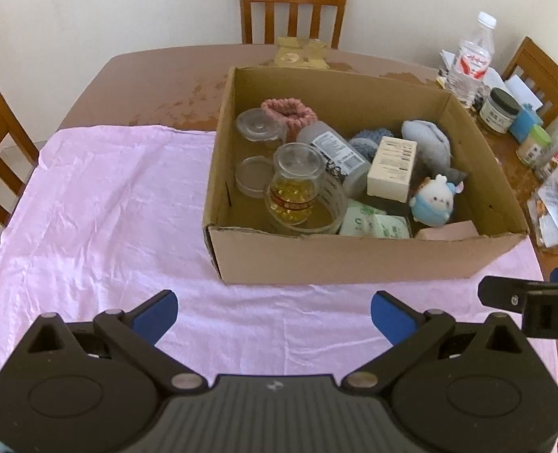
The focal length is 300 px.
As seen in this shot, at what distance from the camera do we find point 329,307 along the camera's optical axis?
0.905 feet

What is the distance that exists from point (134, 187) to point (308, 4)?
0.945 meters

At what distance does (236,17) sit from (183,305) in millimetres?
1072

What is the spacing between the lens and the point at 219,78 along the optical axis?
475mm

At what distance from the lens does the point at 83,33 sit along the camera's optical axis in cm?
84.3

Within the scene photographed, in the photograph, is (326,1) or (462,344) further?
(326,1)

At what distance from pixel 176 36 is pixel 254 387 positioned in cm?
125.2

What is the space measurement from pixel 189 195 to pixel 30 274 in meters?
0.223

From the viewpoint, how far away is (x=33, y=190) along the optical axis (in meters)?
0.319

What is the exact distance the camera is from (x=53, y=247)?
0.907 feet

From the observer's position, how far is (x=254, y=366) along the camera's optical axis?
0.795 ft

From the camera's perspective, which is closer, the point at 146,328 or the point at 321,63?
the point at 146,328

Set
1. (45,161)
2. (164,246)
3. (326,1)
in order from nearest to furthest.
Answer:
(164,246)
(45,161)
(326,1)

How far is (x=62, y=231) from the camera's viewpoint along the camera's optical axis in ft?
0.954

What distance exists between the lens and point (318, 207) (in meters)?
0.320

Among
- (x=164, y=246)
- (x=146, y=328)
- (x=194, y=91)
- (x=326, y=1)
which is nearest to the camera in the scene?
(x=146, y=328)

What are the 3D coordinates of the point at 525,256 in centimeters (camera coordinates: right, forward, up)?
(35.3, 31.8, -4.5)

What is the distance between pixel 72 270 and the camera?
0.875 ft

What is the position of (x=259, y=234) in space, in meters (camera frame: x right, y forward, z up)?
(-0.012, 0.192, -0.005)

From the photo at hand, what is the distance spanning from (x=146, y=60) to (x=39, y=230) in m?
0.425

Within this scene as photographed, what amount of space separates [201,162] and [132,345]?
0.317 m

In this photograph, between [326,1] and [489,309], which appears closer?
[489,309]

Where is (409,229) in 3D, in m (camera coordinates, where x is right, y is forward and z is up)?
(0.138, 0.293, -0.003)
